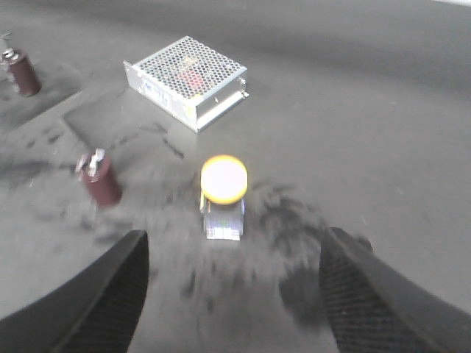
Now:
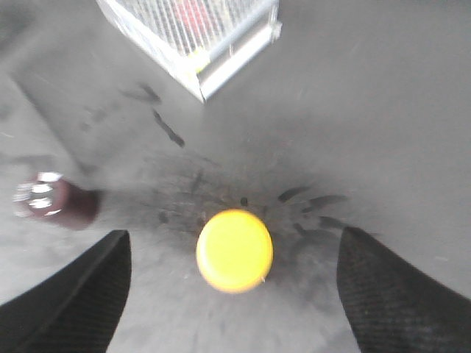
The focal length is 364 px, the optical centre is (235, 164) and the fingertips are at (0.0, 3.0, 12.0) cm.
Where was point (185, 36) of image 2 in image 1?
[187, 89]
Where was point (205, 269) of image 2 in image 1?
[205, 191]
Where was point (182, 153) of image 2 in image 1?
[182, 162]
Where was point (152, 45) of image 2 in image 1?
[164, 94]
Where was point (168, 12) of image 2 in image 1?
[176, 76]
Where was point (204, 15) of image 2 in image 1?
[200, 78]
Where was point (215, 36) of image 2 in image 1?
[207, 88]
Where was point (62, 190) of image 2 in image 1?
[106, 166]
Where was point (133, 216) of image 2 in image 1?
[147, 200]
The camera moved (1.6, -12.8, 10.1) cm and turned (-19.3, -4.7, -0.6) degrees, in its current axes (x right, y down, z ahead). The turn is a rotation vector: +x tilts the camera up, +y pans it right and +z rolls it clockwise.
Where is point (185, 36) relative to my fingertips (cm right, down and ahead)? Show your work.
Match in image 1: (187, 89)
Lens distortion: small
With the camera's turn undone = (187, 89) rotated by (19.3, 4.7, 0.6) degrees = (214, -53)
Disparity in y = -53 - 36 = -89 px
Pixels from centre = -53 - 164 = -217 px
Depth = (focal length * move down - pixels from centre * move ahead) / disparity = (364 * (-12.8) - (-217) * 10.1) / (-89) = (-4659.2 - (-2191.7)) / (-89) = -2467.5 / (-89) = 27.7 cm
Right of the camera = (x - centre x) * depth / focal length = (185 - 235) * 27.7 / 364 = -3.8 cm
Down from the camera = (y - centre y) * depth / focal length = (36 - 164) * 27.7 / 364 = -9.7 cm
From the fingertips = (right, down, depth) - fingertips = (-3.8, -9.7, 27.7) - (0.0, 3.0, 12.0) = (-3.8, -12.7, 15.7) cm
Between the fingers? no
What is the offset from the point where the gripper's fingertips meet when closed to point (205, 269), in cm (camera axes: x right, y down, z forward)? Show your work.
Match in image 1: (205, 191)
Lens distortion: small
With the camera's turn undone = (205, 191) rotated by (19.3, 4.7, 0.6) degrees = (235, 66)
Disparity in y = 66 - 269 = -203 px
Pixels from centre = 66 - 164 = -98 px
Depth = (focal length * move down - pixels from centre * move ahead) / disparity = (364 * (-12.8) - (-98) * 10.1) / (-203) = (-4659.2 - (-989.8)) / (-203) = -3669.4 / (-203) = 18.1 cm
Right of the camera = (x - centre x) * depth / focal length = (205 - 235) * 18.1 / 364 = -1.5 cm
Down from the camera = (y - centre y) * depth / focal length = (269 - 164) * 18.1 / 364 = 5.2 cm
From the fingertips = (right, down, depth) - fingertips = (-1.5, 5.2, 18.1) - (0.0, 3.0, 12.0) = (-1.5, 2.2, 6.1) cm
Between the fingers? no
